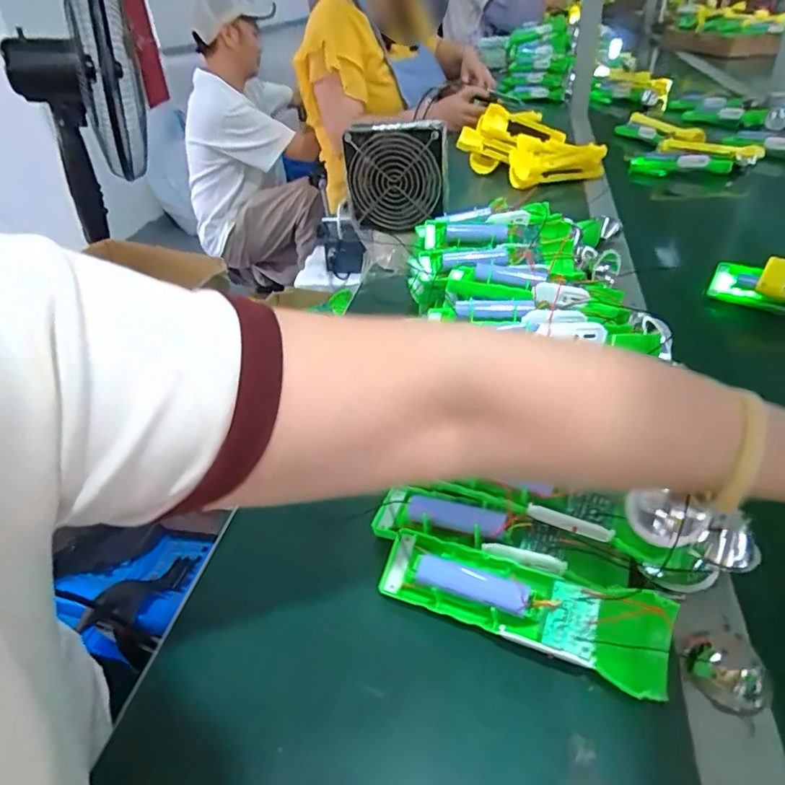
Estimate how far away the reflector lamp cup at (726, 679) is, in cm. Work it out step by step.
Opposite edges: (686, 674), (768, 674)
True size ≈ 4.3 cm
Apparent size = 768 - 686 = 82 px
Focal length ≈ 540 px
Distance from the camera = focal length × true size / apparent size = 540 × 4.3 / 82 = 28.3 cm
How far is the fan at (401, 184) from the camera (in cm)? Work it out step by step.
Opposite edges: (392, 123), (392, 235)
True size ≈ 14.2 cm
Apparent size = 235 - 123 = 112 px
Distance from the camera = focal length × true size / apparent size = 540 × 14.2 / 112 = 68.5 cm
